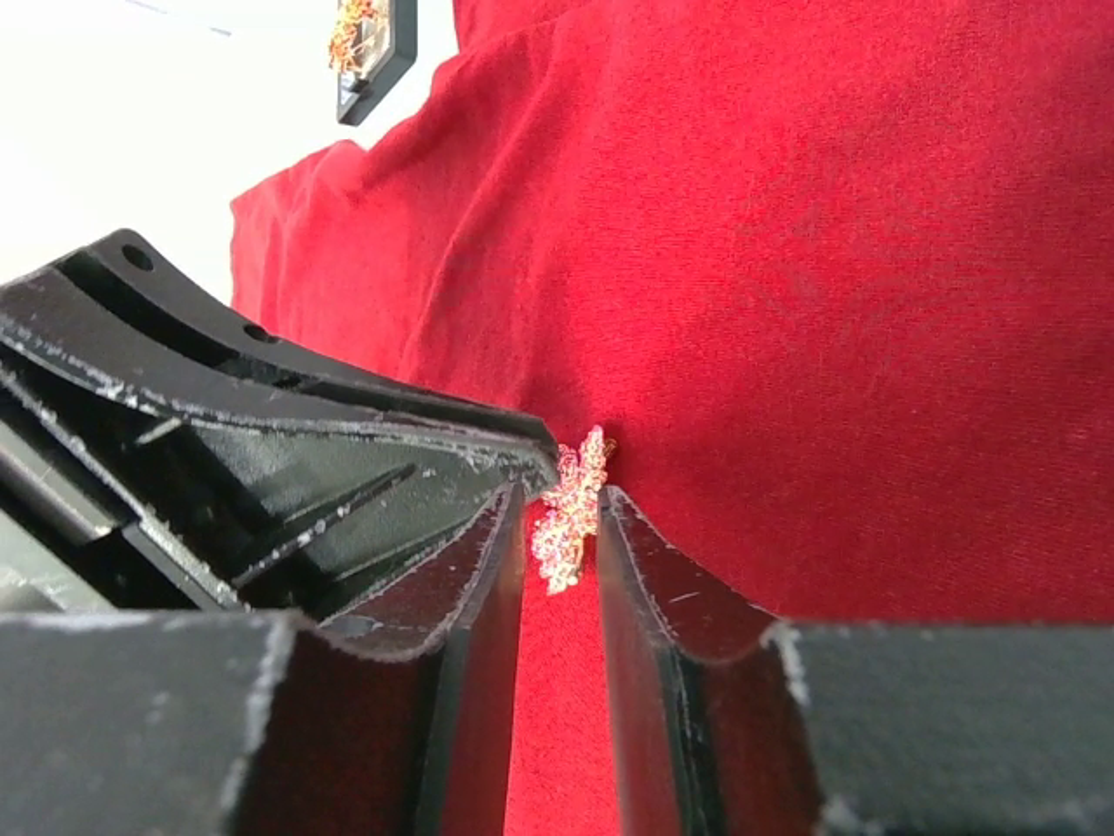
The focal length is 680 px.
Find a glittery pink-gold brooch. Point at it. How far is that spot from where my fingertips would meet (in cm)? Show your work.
Where the fingertips would meet: at (559, 499), depth ≈ 14.9 cm
Glittery pink-gold brooch: at (566, 523), depth ≈ 17.5 cm
Ahead = object depth - fingertip depth = 17.5 - 14.9 = 2.6 cm
Right of the fingertips ≈ 0.2 cm
Down from the fingertips ≈ 0.9 cm
Total distance = sqrt(ahead^2 + right^2 + down^2) = sqrt(2.6^2 + 0.2^2 + 0.9^2) = 2.8 cm
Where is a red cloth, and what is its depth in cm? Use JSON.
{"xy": [787, 242], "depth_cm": 12.9}
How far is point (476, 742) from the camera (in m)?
0.073
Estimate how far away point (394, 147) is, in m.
0.255
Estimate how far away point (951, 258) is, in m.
0.105
